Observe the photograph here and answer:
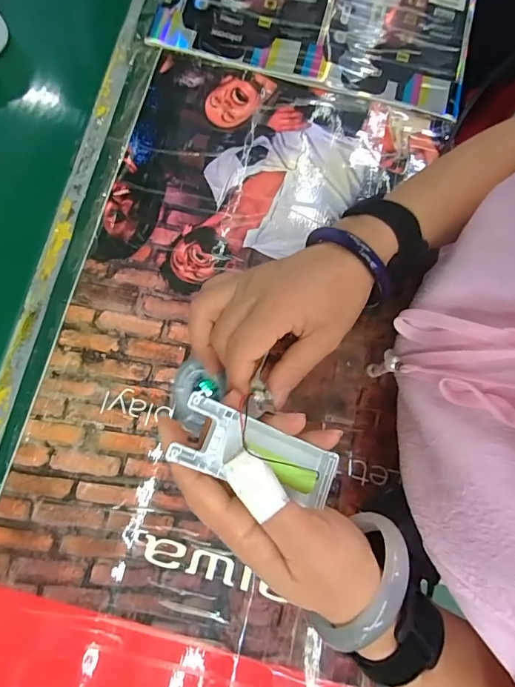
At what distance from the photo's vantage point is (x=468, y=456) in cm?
23.6

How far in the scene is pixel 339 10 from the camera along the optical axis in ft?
1.388

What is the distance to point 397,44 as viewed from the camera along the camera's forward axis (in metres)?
0.425

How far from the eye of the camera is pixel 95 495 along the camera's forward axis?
1.134ft

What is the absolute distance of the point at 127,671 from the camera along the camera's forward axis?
329mm

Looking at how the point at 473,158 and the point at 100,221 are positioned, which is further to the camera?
the point at 100,221

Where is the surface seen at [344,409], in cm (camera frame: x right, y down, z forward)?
(7.3, 5.5, 36.8)

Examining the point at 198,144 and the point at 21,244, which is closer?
the point at 198,144

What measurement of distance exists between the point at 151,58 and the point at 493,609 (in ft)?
1.662

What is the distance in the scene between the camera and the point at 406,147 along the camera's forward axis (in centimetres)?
40.8

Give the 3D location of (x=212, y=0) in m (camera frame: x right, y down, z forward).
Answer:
(-0.048, -0.358, 0.422)

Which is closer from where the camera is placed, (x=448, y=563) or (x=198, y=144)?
(x=448, y=563)

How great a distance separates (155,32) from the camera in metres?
0.419

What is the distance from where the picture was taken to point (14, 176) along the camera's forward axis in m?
0.946

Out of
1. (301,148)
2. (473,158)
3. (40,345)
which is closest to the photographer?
(473,158)

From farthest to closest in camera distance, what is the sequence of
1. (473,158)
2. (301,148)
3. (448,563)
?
(301,148) → (473,158) → (448,563)

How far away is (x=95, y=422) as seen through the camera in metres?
0.356

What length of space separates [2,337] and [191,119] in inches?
34.26

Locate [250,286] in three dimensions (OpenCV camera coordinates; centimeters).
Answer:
(-0.5, -3.7, 26.7)

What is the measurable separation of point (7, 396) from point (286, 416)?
24.9 cm

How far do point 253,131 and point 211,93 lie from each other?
0.057 metres

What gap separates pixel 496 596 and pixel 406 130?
38.7cm

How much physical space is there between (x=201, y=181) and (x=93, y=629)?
383 mm
